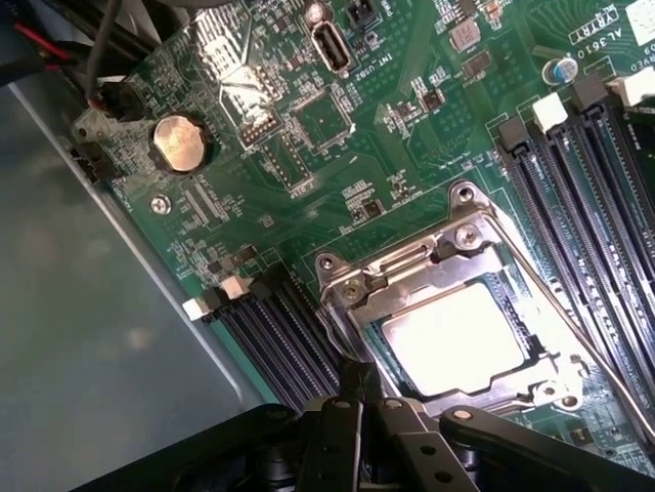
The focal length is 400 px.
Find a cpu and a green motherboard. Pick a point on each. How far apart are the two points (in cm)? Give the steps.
Cpu: at (455, 338), depth ≈ 15.0 cm
Green motherboard: at (339, 154), depth ≈ 14.1 cm
Gap across the image ≈ 7.9 cm
Depth gap = 15.0 - 14.1 = 0.9 cm
Total distance = sqrt(gap across the image^2 + depth gap^2) = sqrt(7.9^2 + 0.9^2) = 8.0 cm
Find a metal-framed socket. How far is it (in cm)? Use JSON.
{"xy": [466, 241], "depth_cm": 13.7}
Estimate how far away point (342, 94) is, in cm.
13.4
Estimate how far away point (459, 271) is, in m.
0.140
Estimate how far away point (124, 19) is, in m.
0.154
